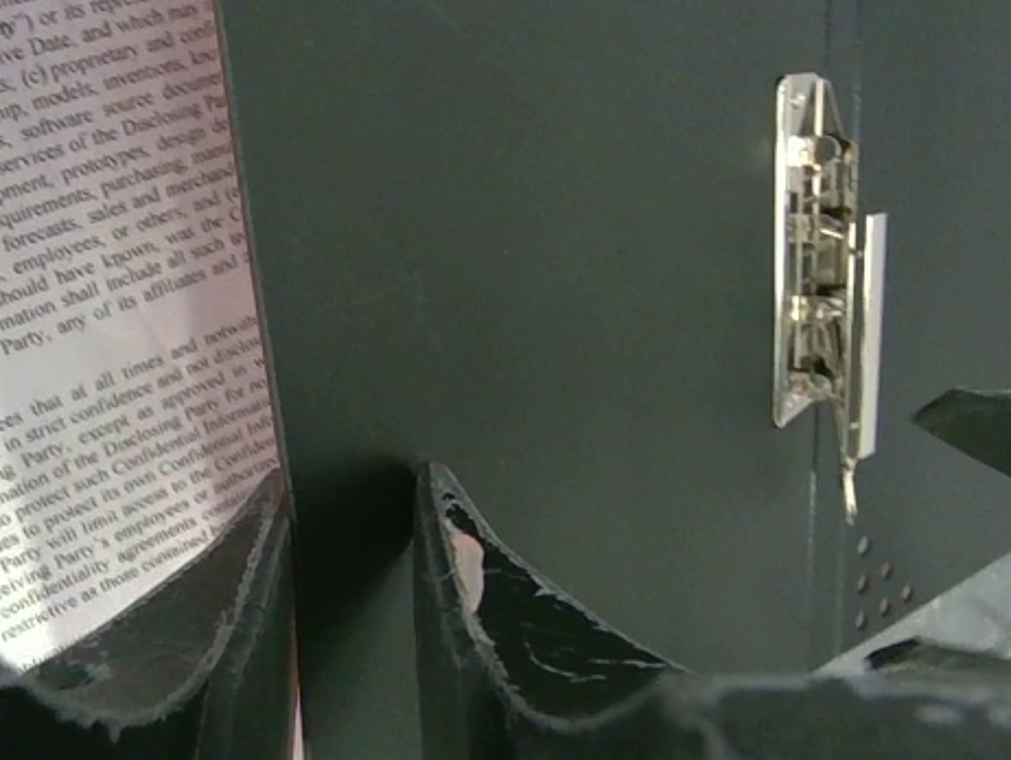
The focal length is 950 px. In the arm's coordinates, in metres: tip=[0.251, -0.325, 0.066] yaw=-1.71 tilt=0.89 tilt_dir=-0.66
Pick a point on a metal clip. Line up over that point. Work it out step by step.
Metal clip: pixel (832, 242)
Going straight down, the gripper lands at: (225, 432)
Error right in the image ≈ 0.162 m
Error up in the image ≈ 0.038 m
Image right, in the arm's axes = (cos(yaw), sin(yaw)) = (cos(-1.71), sin(-1.71)) = (-0.139, -0.990)
Image up, in the arm's axes = (-sin(yaw), cos(yaw)) = (0.990, -0.139)
Move = error right * image right + error up * image up = 0.162 * (-0.139, -0.990) + 0.038 * (0.990, -0.139) = (0.015, -0.166) m
Goal = tip + move = (0.251, -0.325) + (0.015, -0.166) = (0.266, -0.491) m
Length of the move = sqrt(0.015^2 + (-0.166)^2) = 0.167 m
Lined up already (within 0.02 m)? 0.167 >= 0.02, so no
